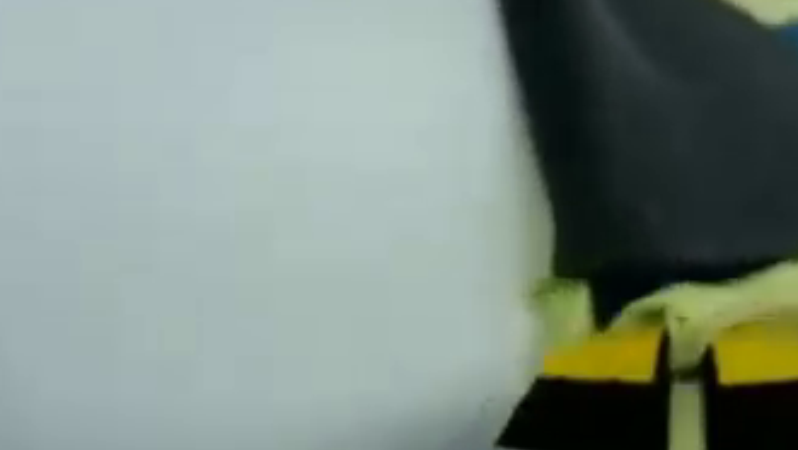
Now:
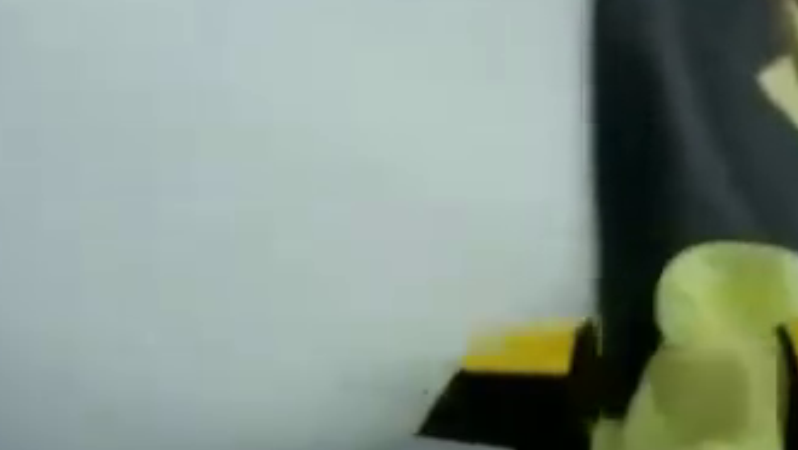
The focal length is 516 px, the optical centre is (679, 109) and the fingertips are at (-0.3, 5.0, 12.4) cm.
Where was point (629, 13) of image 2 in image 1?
out of view
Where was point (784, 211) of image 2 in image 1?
[725, 88]
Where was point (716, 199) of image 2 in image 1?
[646, 90]
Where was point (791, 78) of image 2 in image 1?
out of view
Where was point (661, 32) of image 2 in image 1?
out of view
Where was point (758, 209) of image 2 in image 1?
[694, 90]
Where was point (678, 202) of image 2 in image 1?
[605, 101]
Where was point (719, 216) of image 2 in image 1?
[652, 108]
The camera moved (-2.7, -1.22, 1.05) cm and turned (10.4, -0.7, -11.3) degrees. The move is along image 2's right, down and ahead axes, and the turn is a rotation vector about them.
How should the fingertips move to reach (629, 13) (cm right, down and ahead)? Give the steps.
Match in image 1: out of view, so can't triangulate
Depth by eye: about 17.4 cm
Right of the camera = (x - centre x) * depth / focal length = (629 - 679) * 17.4 / 516 = -1.7 cm
Down from the camera = (y - centre y) * depth / focal length = (13 - 109) * 17.4 / 516 = -3.2 cm
From the fingertips = (right, down, depth) - fingertips = (-1.7, -3.2, 17.4) - (-0.3, 5.0, 12.4) = (-1.4, -8.2, 5.0) cm
Between the fingers? no
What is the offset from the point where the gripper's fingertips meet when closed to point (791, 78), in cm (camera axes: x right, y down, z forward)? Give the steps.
Match in image 1: out of view, so can't triangulate
Depth by eye: about 24.6 cm
Right of the camera = (x - centre x) * depth / focal length = (791 - 679) * 24.6 / 516 = 5.3 cm
Down from the camera = (y - centre y) * depth / focal length = (78 - 109) * 24.6 / 516 = -1.5 cm
From the fingertips = (right, down, depth) - fingertips = (5.3, -1.5, 24.6) - (-0.3, 5.0, 12.4) = (5.6, -6.5, 12.2) cm
Between the fingers? no
